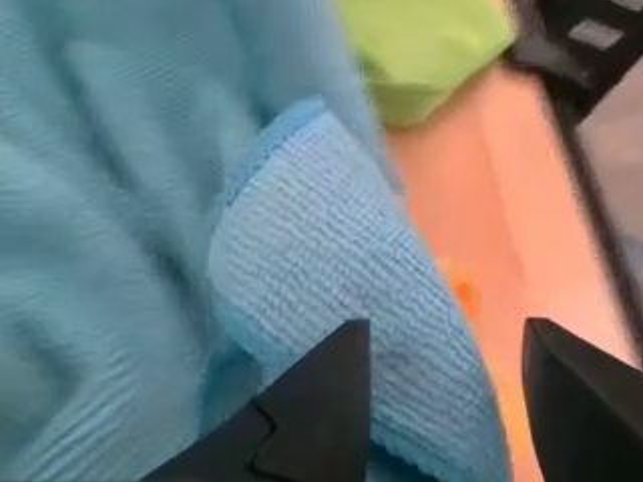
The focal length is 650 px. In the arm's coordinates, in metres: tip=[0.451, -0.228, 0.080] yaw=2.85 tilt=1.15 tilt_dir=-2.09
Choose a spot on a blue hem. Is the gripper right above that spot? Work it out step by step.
Blue hem: at (316, 215)
Where the gripper would land: (442, 360)
Gap right in the picture ≈ -0.025 m
Gap up in the picture ≈ 0.026 m
Picture right, in the arm's axes = (cos(yaw), sin(yaw)) = (cos(2.85), sin(2.85)) = (-0.958, 0.287)
Picture up, in the arm's axes = (-sin(yaw), cos(yaw)) = (-0.287, -0.958)
Move = gap right × picture right + gap up × picture up = -0.025 × (-0.958, 0.287) + 0.026 × (-0.287, -0.958) = (0.016, -0.032) m
New position = tip + move = (0.451, -0.228) + (0.016, -0.032) = (0.467, -0.260) m
Distance to move = √(0.016² + (-0.032)²) = 0.036 m
Lined up (within 0.02 m)? 0.036 ≥ 0.02, so no
